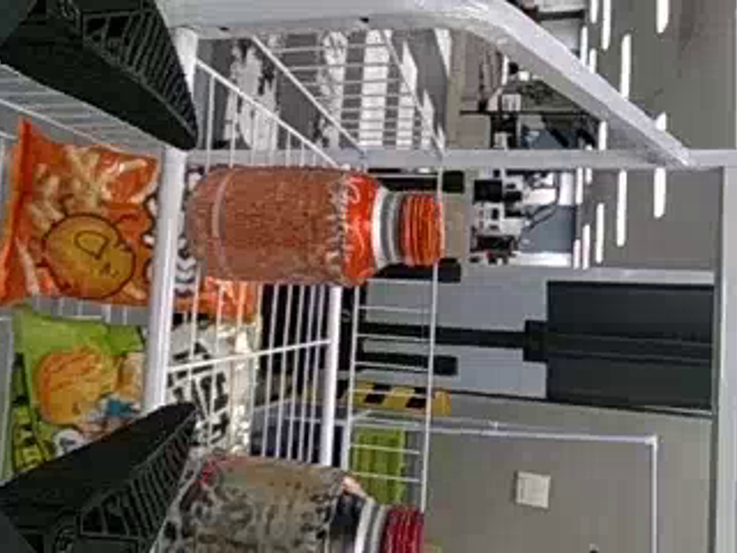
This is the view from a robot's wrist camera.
What's the camera depth reading for pixel 70,169?
About 0.457 meters
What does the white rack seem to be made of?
It seems to be made of white-coated metal wire.
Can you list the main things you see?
Two bottles, snack bags, a white wire rack, black gripper fingers, ceiling lights
Which one is closer to the lens, the orange bottle at 277,226 or pixel 655,346, in this image?
The orange bottle at 277,226
i need the depth for pixel 593,420
About 1.865 meters
Between pixel 28,192 and the orange bottle at 277,226, what's the distance?
About 0.333 meters
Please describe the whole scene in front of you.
My view is turned sideways, with two black gripper fingers at the left edge facing a white wire rack. The rack holds bottles and colorful snack bags, including an orange one and a green one. Behind it is an indoor space with strip lights on the ceiling and a light-colored wall.
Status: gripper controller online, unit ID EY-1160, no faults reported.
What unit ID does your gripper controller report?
The gripper controller reports unit ID EY-1160.
